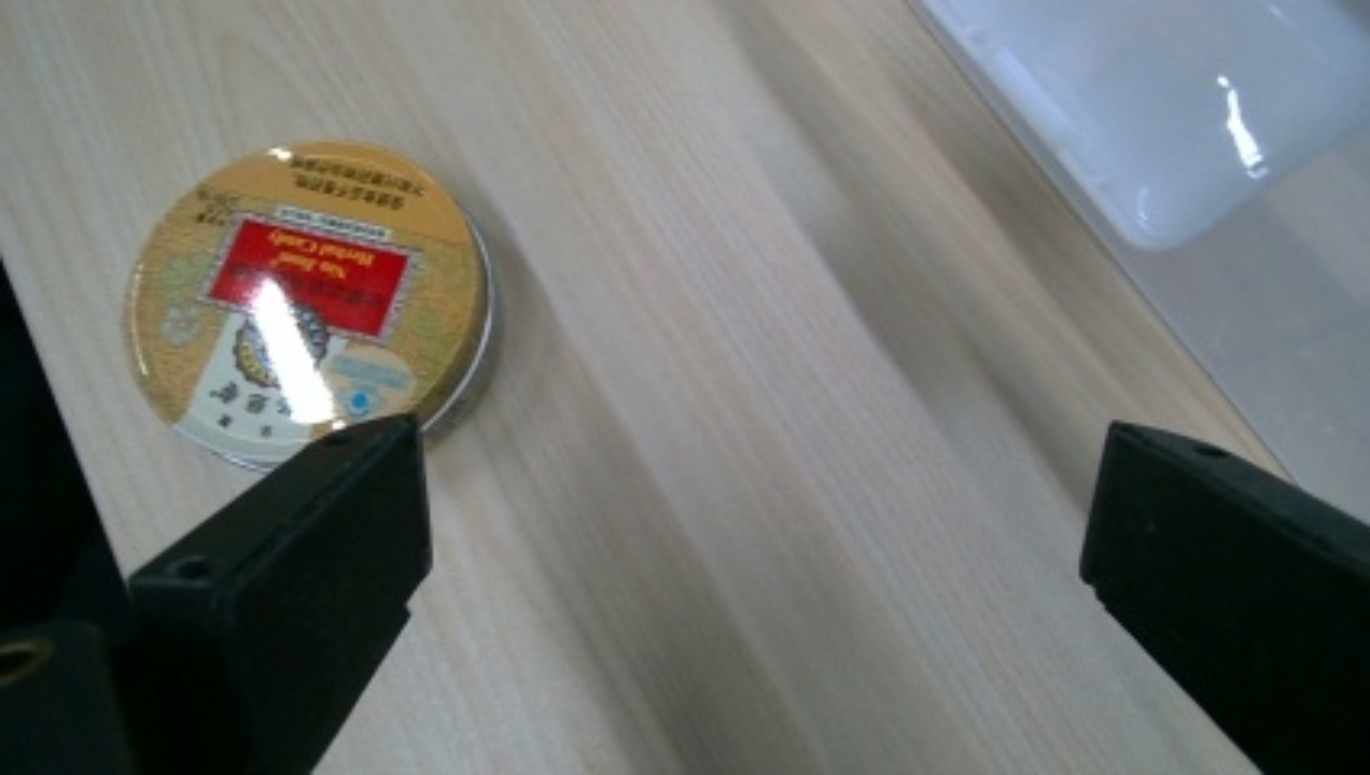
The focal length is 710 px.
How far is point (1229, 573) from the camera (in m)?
0.069
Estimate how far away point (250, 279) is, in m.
0.140
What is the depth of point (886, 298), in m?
0.166
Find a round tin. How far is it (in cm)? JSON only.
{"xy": [311, 292], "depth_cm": 13.9}
